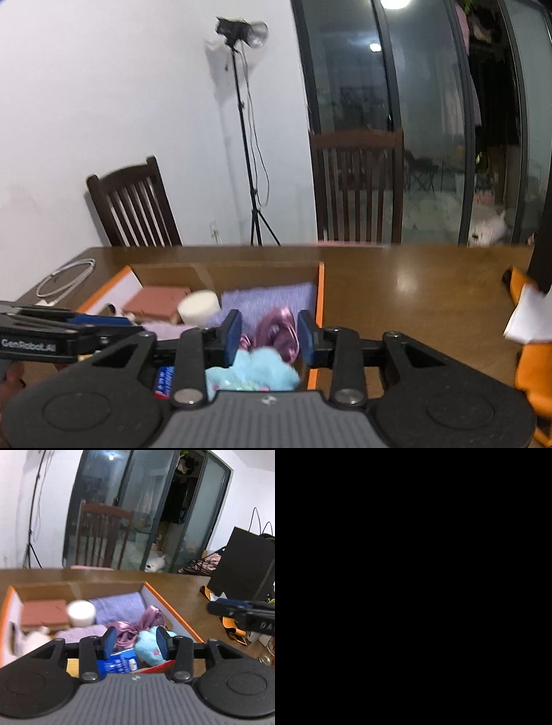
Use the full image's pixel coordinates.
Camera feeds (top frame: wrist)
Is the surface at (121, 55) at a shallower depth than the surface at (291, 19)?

yes

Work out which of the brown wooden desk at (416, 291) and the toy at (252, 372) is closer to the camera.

the toy

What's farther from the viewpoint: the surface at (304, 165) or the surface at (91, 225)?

the surface at (304, 165)

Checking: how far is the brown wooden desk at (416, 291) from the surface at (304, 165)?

1524 mm

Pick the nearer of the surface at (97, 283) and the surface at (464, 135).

the surface at (97, 283)

